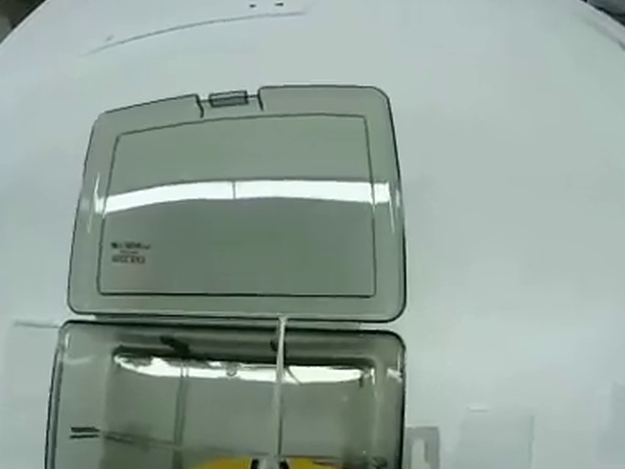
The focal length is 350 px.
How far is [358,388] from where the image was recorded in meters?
0.165

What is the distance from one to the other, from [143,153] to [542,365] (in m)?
0.262

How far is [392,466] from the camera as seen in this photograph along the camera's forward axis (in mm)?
112

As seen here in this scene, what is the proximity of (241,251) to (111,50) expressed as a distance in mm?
390

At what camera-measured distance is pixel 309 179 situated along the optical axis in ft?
0.544

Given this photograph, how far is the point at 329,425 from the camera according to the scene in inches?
6.13

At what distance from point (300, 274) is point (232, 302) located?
3.3 cm

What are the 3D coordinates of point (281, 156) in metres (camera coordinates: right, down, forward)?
(-0.014, -0.038, 0.168)

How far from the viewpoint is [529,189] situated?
0.772ft

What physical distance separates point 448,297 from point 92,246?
0.657 feet

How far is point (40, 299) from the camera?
0.190 meters

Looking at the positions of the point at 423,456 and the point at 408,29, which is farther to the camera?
the point at 408,29

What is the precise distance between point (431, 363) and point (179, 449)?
0.144 m

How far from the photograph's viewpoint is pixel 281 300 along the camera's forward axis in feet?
0.499

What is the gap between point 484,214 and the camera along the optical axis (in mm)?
221

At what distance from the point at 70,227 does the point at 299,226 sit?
184 millimetres

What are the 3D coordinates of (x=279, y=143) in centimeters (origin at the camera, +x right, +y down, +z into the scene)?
(-1.5, -4.6, 16.9)

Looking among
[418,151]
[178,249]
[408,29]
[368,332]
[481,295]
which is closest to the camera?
[368,332]

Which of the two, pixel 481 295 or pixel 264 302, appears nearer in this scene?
pixel 264 302

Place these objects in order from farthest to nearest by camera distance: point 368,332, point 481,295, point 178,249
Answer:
point 481,295, point 178,249, point 368,332

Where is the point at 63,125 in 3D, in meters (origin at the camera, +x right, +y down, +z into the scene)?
(-0.247, -0.130, 0.284)

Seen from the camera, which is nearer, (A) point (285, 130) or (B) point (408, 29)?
(A) point (285, 130)

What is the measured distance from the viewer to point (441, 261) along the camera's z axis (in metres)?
0.204
